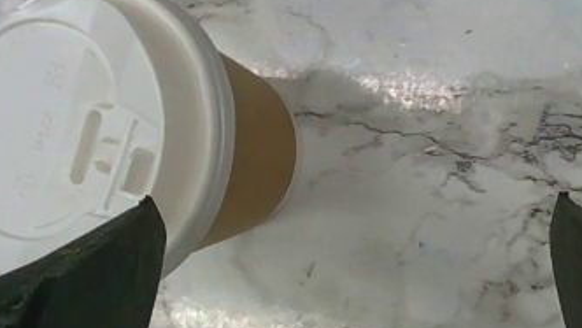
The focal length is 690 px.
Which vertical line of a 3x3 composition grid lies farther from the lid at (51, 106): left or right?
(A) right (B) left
(A) right
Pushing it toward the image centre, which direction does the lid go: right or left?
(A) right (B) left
(A) right
